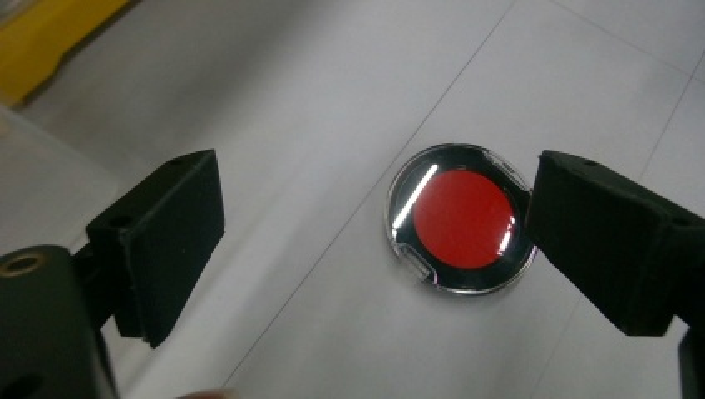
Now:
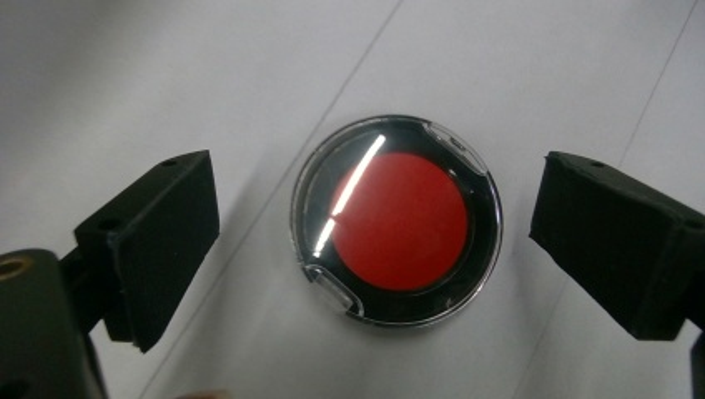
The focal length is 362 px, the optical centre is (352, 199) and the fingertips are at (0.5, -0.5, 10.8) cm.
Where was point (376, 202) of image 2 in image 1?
[447, 204]
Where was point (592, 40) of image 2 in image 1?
[609, 103]
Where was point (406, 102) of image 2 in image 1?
[470, 136]
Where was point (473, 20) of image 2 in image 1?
[519, 82]
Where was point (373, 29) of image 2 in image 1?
[446, 83]
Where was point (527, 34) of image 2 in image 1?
[560, 94]
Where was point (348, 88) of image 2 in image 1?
[426, 124]
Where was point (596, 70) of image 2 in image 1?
[612, 125]
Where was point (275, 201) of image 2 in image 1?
[371, 198]
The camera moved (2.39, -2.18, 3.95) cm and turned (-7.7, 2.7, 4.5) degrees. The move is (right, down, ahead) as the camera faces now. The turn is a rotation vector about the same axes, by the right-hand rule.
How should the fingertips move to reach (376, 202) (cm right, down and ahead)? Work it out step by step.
In image 1: (447, 204)
Lens distortion: small
With the camera's turn undone = (447, 204) rotated by (7.7, -2.7, -4.5) degrees = (428, 149)
Shift in y = 149 - 202 = -53 px
Pixels from centre = 149 - 199 = -50 px
Depth = (focal length * move down - pixels from centre * move ahead) / shift = (362 * (-2.18) - (-50) * 3.95) / (-53) = (-789.16 - (-197.5)) / (-53) = -591.66 / (-53) = 11.2 cm
Right of the camera = (x - centre x) * depth / focal length = (376 - 352) * 11.2 / 362 = 0.7 cm
Down from the camera = (y - centre y) * depth / focal length = (202 - 199) * 11.2 / 362 = 0.1 cm
From the fingertips = (right, down, depth) - fingertips = (0.7, 0.1, 11.2) - (0.5, -0.5, 10.8) = (0.2, 0.6, 0.4) cm
Would the fingertips close on that exact spot? yes
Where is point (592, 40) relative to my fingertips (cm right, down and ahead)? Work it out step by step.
In image 1: (609, 103)
Lens distortion: small
With the camera's turn undone = (609, 103) rotated by (7.7, -2.7, -4.5) degrees = (586, 33)
Shift in y = 33 - 40 = -7 px, too small to triangulate
Depth ≈ 13.1 cm
Right of the camera = (x - centre x) * depth / focal length = (592 - 352) * 13.1 / 362 = 8.7 cm
Down from the camera = (y - centre y) * depth / focal length = (40 - 199) * 13.1 / 362 = -5.8 cm
From the fingertips = (right, down, depth) - fingertips = (8.7, -5.8, 13.1) - (0.5, -0.5, 10.8) = (8.2, -5.3, 2.3) cm
Would the fingertips close on that exact spot? no
